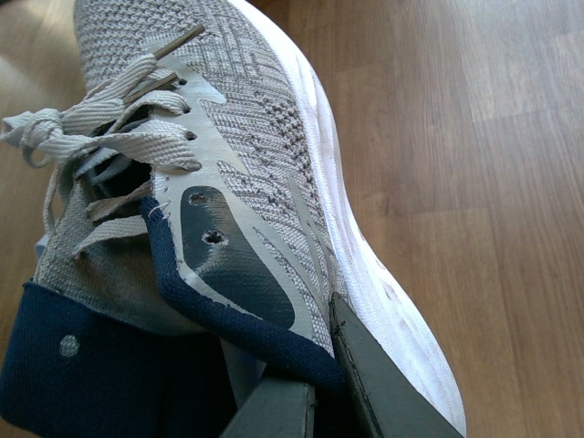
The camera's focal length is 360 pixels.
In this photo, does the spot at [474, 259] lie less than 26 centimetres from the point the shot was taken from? No.
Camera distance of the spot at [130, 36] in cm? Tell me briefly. The depth is 14 centimetres.
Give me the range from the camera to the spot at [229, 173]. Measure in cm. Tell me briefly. The depth is 9 centimetres.
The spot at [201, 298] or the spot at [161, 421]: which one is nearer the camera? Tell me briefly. The spot at [201, 298] is nearer.
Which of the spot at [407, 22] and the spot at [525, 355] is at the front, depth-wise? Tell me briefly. The spot at [525, 355], I think.
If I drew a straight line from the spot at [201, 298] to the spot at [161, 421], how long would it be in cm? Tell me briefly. Just about 7 centimetres.
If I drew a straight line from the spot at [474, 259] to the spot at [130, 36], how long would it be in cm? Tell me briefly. Roughly 47 centimetres in a straight line.
